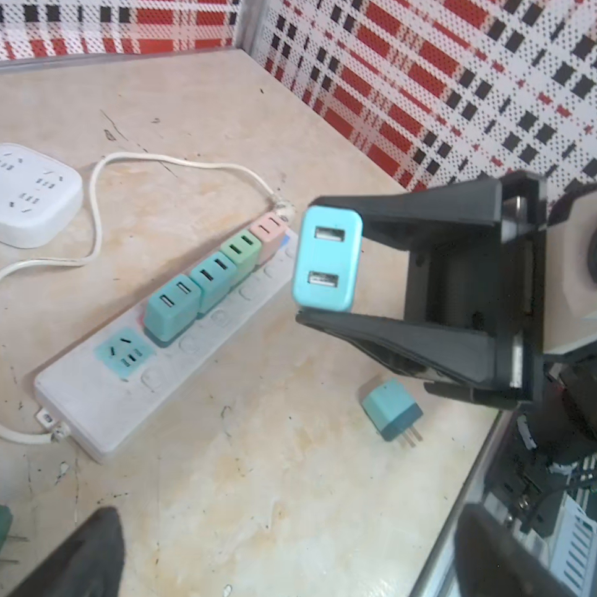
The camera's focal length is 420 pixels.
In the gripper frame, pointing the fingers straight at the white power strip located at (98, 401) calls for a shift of 5 inches to the left and 5 inches down.
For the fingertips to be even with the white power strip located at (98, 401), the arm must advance 7 inches.
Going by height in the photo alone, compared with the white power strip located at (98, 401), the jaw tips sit lower.
